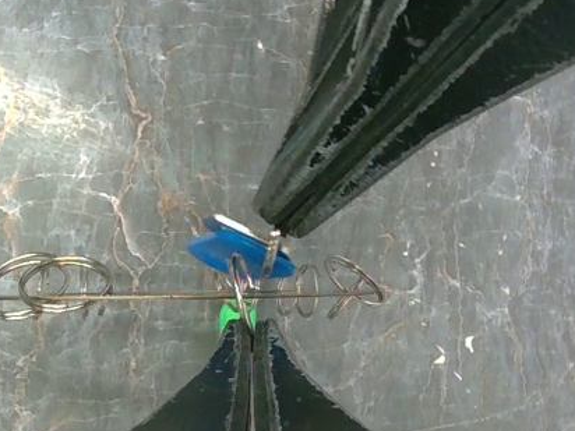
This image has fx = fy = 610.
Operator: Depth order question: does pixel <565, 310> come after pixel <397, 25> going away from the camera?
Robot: yes
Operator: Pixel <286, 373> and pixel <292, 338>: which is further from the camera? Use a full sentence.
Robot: For pixel <286, 373> versus pixel <292, 338>, the deeper object is pixel <292, 338>.
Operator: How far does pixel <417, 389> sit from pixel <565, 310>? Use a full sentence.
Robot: The distance separating pixel <565, 310> and pixel <417, 389> is roughly 5.3 in.
